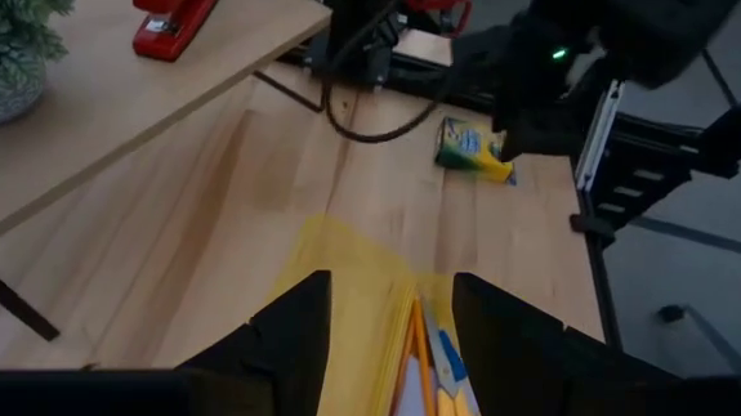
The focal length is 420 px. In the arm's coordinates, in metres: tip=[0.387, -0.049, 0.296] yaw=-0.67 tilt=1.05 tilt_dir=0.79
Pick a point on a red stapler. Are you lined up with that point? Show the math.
Red stapler: at (175, 18)
Spot straight below the gripper: below the picture
Gap right in the picture ≈ -0.164 m
Gap up in the picture ≈ 0.337 m
Picture right, in the arm's axes = (cos(yaw), sin(yaw)) = (cos(-0.67), sin(-0.67)) = (0.784, -0.621)
Picture up, in the arm's axes = (-sin(yaw), cos(yaw)) = (0.621, 0.784)
Move = gap right × picture right + gap up × picture up = -0.164 × (0.784, -0.621) + 0.337 × (0.621, 0.784) = (0.081, 0.366) m
New position = tip + move = (0.387, -0.049) + (0.081, 0.366) = (0.468, 0.317) m
Distance to move = √(0.081² + 0.366²) = 0.375 m
Lined up (within 0.02 m)? 0.375 ≥ 0.02, so no
